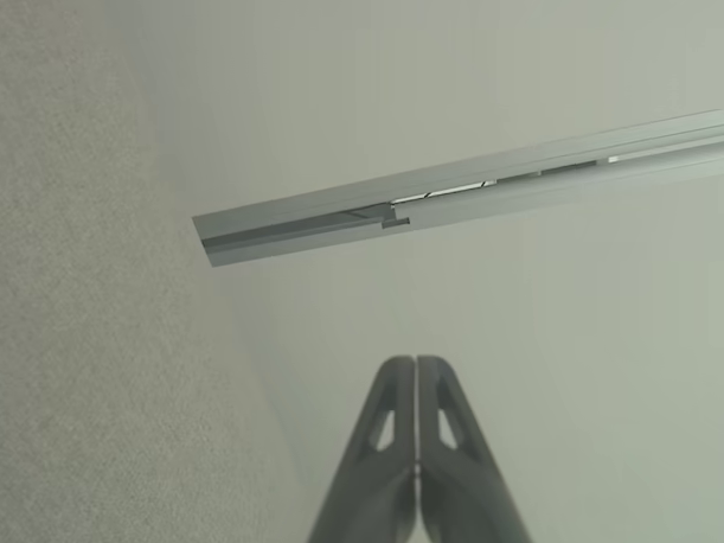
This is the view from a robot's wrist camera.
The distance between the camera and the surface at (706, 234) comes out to 695 mm.
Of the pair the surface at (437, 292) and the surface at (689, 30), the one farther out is the surface at (437, 292).
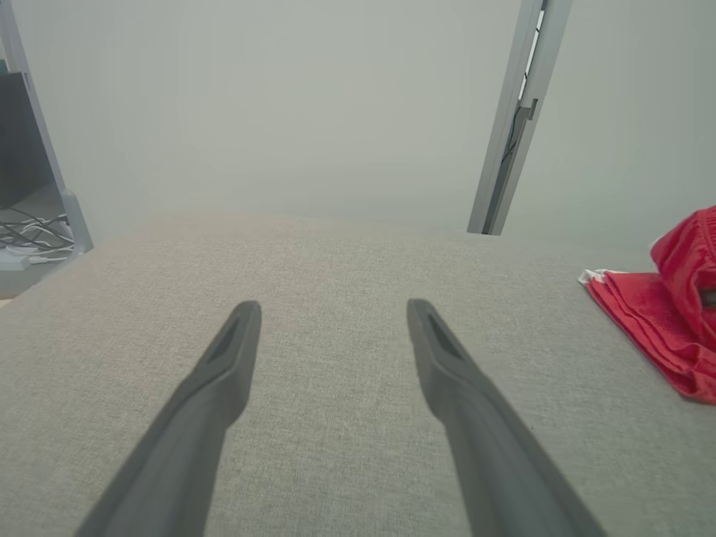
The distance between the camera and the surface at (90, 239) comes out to 917 mm.
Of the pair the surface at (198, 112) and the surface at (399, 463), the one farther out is the surface at (198, 112).
